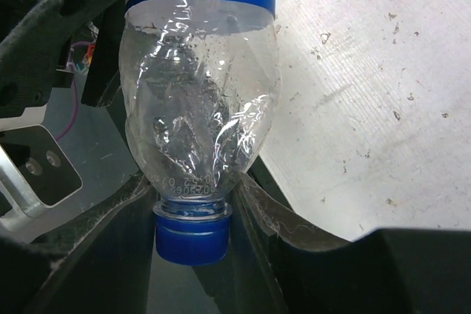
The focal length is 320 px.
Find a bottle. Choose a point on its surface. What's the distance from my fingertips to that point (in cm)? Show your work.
Where the fingertips would meet: at (192, 175), depth ≈ 14.9 cm
Bottle: at (200, 72), depth ≈ 10.0 cm
Forward = object depth − fingertip depth = 10.0 − 14.9 = -4.9 cm
Right of the fingertips ≈ 0.3 cm
Down from the fingertips ≈ -3.8 cm
Total distance = √(forward² + right² + down²) = √((-4.9)² + 0.3² + (-3.8)²) = 6.2 cm
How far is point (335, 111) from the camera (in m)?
0.381
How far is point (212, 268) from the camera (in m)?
0.433
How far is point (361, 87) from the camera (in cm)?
37.0
